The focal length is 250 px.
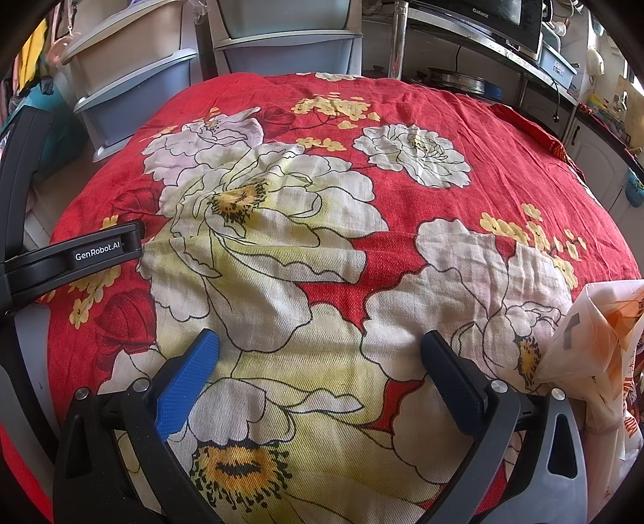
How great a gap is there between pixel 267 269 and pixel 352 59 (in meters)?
0.610

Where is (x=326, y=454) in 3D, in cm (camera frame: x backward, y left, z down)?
(-7.8, -0.2, 7.5)

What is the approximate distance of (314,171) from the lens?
16.1 centimetres

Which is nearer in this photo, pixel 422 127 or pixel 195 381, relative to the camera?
pixel 195 381

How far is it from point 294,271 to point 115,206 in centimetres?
16.3

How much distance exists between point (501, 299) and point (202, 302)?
0.158 meters

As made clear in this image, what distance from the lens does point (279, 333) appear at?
103 millimetres

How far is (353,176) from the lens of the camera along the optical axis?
0.521 ft

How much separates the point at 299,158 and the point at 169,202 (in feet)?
0.328

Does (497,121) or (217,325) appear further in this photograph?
(497,121)

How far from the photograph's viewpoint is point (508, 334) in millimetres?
101

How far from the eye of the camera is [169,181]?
159 millimetres

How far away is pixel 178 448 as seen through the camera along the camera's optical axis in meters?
0.072

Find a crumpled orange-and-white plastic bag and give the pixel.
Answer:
[604, 343]

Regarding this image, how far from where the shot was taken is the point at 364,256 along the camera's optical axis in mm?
121

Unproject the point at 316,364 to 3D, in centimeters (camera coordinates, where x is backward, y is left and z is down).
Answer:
(-9.7, 0.2, 4.1)

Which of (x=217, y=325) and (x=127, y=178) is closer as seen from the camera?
(x=217, y=325)

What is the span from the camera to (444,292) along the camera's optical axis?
11.3cm
